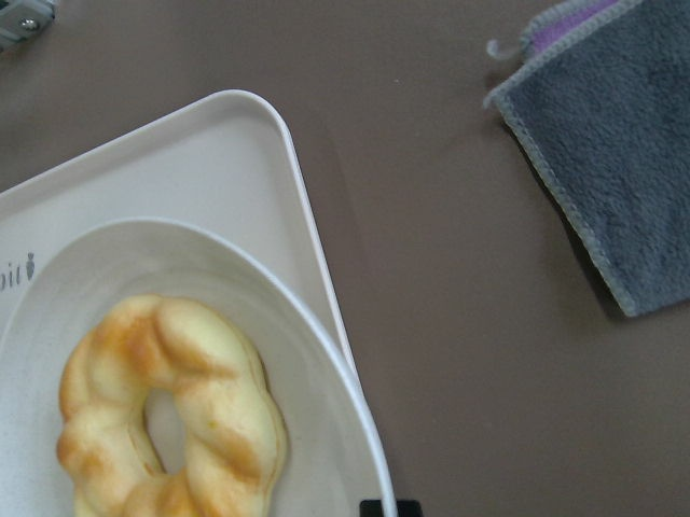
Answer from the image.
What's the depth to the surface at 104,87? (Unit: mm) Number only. 299
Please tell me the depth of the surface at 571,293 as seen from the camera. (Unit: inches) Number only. 8.4
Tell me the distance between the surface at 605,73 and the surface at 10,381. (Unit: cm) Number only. 31.0
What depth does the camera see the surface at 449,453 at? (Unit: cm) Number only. 23.3
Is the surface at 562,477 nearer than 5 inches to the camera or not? No.
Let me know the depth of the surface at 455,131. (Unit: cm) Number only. 22.9
